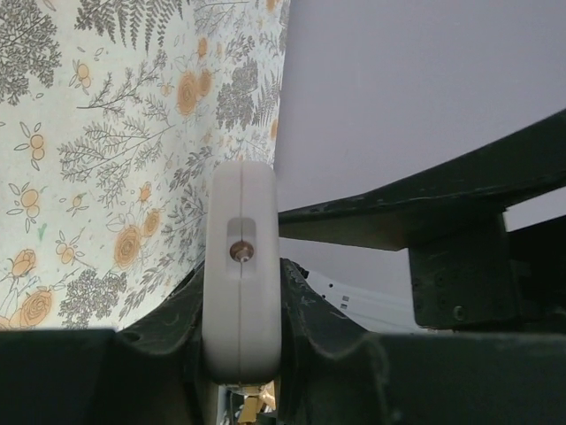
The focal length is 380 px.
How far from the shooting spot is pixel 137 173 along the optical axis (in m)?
0.343

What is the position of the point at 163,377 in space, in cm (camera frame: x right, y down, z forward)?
(-1.7, 2.3, 5.1)

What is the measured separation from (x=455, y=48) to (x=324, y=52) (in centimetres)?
22.3

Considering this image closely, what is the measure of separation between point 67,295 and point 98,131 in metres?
0.130

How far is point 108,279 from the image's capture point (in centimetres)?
33.3

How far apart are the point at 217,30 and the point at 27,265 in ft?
1.069

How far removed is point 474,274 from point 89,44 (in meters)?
0.273

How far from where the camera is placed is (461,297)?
16.2cm

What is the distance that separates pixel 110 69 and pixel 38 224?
0.414 ft

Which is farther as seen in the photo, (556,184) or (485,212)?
(485,212)

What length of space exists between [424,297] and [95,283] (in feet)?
0.872

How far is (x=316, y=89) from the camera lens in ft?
2.458

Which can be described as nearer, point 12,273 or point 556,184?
point 556,184

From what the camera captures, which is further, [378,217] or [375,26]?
[375,26]

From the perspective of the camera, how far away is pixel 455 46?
662 millimetres

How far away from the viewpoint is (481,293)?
0.154 m

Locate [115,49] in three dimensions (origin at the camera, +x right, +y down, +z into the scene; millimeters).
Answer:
(-128, -124, 280)

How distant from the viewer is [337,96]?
0.745 m

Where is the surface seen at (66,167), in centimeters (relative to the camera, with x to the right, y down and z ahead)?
(-15.3, -3.2, 25.8)

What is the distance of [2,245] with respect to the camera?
0.221 m

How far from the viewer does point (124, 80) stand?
0.978ft

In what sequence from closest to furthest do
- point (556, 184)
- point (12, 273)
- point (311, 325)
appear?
1. point (311, 325)
2. point (556, 184)
3. point (12, 273)

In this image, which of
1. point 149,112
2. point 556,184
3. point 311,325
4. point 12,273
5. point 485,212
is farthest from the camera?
point 149,112
